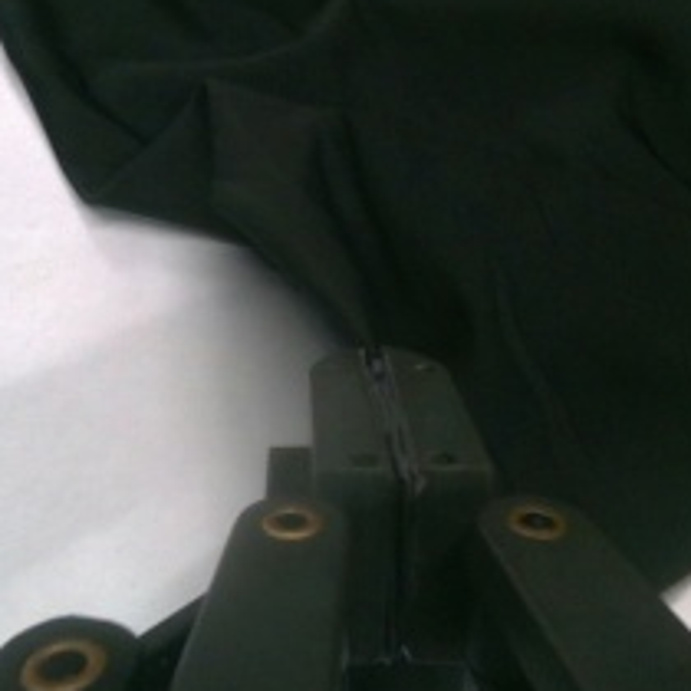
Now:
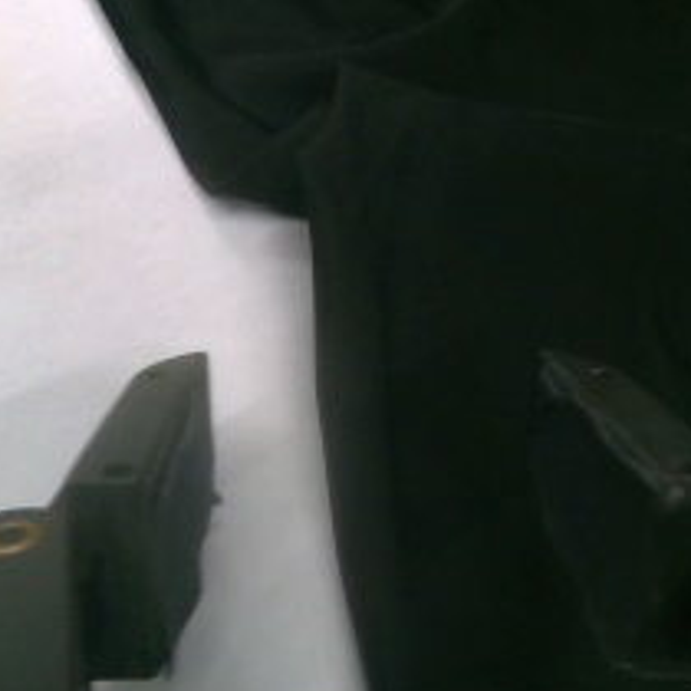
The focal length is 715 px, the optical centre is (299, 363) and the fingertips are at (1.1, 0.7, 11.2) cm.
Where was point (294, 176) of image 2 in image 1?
[168, 185]
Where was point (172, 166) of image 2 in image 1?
[49, 169]
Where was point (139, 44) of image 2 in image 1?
[20, 46]
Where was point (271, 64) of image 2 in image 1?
[146, 73]
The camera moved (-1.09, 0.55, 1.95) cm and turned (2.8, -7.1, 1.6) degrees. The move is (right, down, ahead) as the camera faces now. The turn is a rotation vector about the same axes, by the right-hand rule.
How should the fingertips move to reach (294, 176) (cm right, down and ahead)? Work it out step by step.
Match in image 1: (168, 185)
Lens distortion: small
With the camera's turn undone = (168, 185) rotated by (-2.8, 7.1, -1.6) degrees = (255, 227)
Shift in y = 227 - 176 = 51 px
Pixels from centre = 227 - 363 = -136 px
Depth = (focal length * move down - pixels from centre * move ahead) / shift = (715 * 0.55 - (-136) * 1.95) / 51 = (393.25 - (-265.2)) / 51 = 658.45 / 51 = 12.9 cm
Right of the camera = (x - centre x) * depth / focal length = (294 - 299) * 12.9 / 715 = -0.1 cm
Down from the camera = (y - centre y) * depth / focal length = (176 - 363) * 12.9 / 715 = -3.4 cm
From the fingertips = (right, down, depth) - fingertips = (-0.1, -3.4, 12.9) - (1.1, 0.7, 11.2) = (-1.2, -4.1, 1.7) cm
Would closing now pinch that exact spot? no
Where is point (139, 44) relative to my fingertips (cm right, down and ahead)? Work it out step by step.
Match in image 1: (20, 46)
Lens distortion: small
With the camera's turn undone = (20, 46) rotated by (-2.8, 7.1, -1.6) degrees = (115, 105)
Shift in y = 105 - 44 = 61 px
Pixels from centre = 105 - 363 = -258 px
Depth = (focal length * move down - pixels from centre * move ahead) / shift = (715 * 0.55 - (-258) * 1.95) / 61 = (393.25 - (-503.1)) / 61 = 896.35 / 61 = 14.7 cm
Right of the camera = (x - centre x) * depth / focal length = (139 - 299) * 14.7 / 715 = -3.3 cm
Down from the camera = (y - centre y) * depth / focal length = (44 - 363) * 14.7 / 715 = -6.6 cm
From the fingertips = (right, down, depth) - fingertips = (-3.3, -6.6, 14.7) - (1.1, 0.7, 11.2) = (-4.4, -7.3, 3.5) cm
Would closing now pinch that exact spot? no
